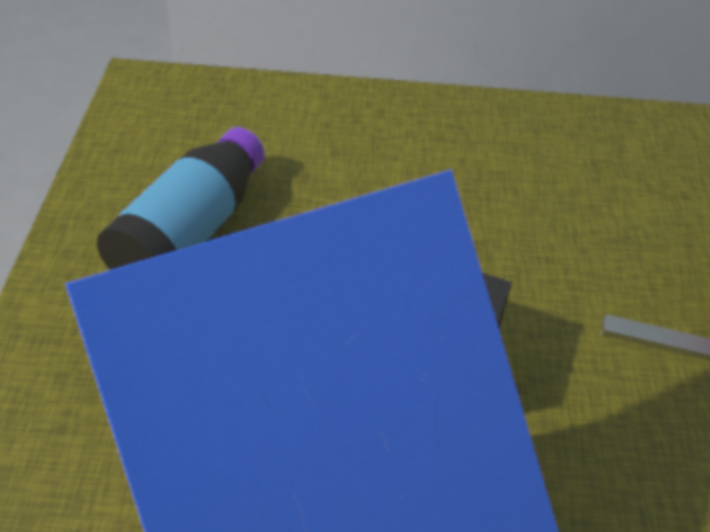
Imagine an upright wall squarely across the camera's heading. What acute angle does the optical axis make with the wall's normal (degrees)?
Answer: about 46°
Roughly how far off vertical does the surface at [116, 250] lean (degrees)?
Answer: about 0°
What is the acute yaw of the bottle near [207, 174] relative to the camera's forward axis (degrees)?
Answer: about 24°
